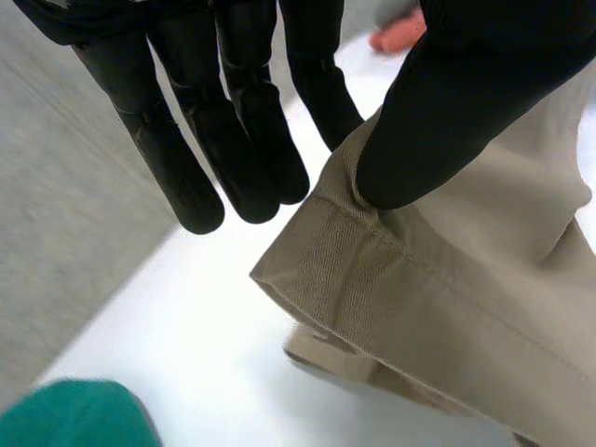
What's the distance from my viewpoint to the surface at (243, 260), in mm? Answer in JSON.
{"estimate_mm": 494}
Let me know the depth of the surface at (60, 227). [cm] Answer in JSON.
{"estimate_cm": 62.1}
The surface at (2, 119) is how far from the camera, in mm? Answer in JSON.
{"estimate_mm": 558}
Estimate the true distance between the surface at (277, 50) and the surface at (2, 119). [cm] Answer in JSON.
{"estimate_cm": 55.5}
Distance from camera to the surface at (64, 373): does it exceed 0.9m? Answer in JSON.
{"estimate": false}
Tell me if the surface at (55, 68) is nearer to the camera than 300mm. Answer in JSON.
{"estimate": false}
